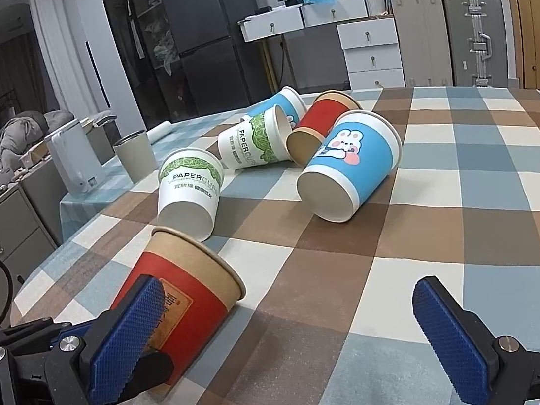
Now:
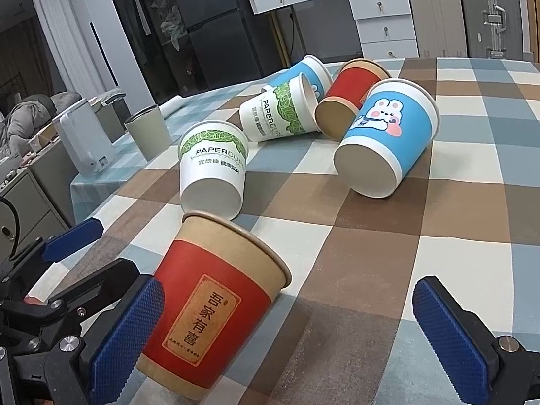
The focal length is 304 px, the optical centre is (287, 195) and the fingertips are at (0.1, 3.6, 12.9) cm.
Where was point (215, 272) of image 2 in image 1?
[177, 281]
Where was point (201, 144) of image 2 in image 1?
[178, 170]
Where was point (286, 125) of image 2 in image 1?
[260, 154]
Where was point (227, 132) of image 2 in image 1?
[203, 159]
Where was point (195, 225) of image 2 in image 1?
[161, 239]
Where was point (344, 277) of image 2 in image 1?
[301, 294]
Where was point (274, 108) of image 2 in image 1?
[249, 137]
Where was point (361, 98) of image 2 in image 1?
[329, 129]
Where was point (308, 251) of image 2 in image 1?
[269, 269]
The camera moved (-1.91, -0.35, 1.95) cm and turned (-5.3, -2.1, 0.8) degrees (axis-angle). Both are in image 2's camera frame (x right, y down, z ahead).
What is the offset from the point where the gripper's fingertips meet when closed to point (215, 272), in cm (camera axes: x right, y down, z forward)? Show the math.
In image 1: (177, 281)
Lens distortion: too large to triangulate
Estimated depth ≈ 13.6 cm
Right of the camera ≈ -3.4 cm
Down from the camera ≈ 3.6 cm
From the fingertips = (right, down, depth) − fingertips = (-3.4, 3.6, 13.6) − (0.1, 3.6, 12.9) = (-3.5, 0.0, 0.7) cm
Between the fingers? maybe
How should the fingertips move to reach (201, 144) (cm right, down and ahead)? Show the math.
In image 1: (178, 170)
Lens distortion: too large to triangulate
Estimated depth ≈ 25.5 cm
Right of the camera ≈ -7.5 cm
Down from the camera ≈ -4.4 cm
From the fingertips = (right, down, depth) − fingertips = (-7.5, -4.4, 25.5) − (0.1, 3.6, 12.9) = (-7.6, -8.0, 12.6) cm
Between the fingers? no
